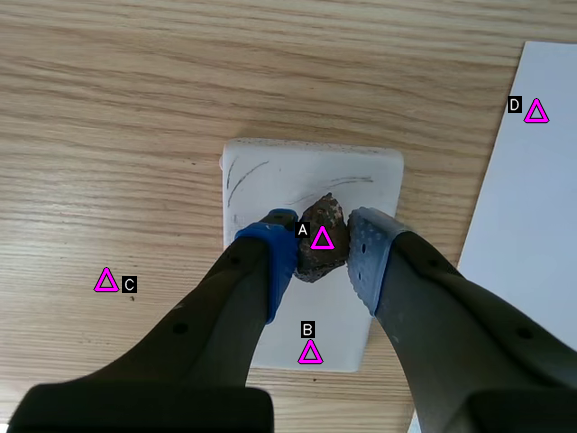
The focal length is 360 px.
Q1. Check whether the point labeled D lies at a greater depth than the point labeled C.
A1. Nope

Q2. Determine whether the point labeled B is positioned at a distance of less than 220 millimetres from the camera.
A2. Yep

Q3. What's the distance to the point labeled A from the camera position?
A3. 134 millimetres

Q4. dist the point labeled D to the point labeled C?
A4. 177 millimetres

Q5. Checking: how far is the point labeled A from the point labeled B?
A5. 51 millimetres

